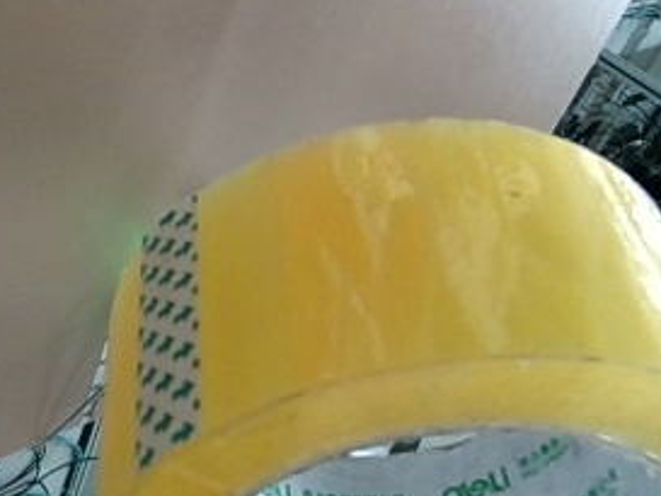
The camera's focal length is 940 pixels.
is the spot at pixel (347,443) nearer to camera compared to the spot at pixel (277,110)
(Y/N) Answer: Y
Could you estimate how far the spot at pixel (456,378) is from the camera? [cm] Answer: 11.2
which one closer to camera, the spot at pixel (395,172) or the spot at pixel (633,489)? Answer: spot at pixel (395,172)
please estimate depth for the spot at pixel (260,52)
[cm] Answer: 79.5
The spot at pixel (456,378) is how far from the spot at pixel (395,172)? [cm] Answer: 3.3
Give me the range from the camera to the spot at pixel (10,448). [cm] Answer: 93.1
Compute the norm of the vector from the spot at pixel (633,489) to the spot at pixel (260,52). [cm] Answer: 66.9
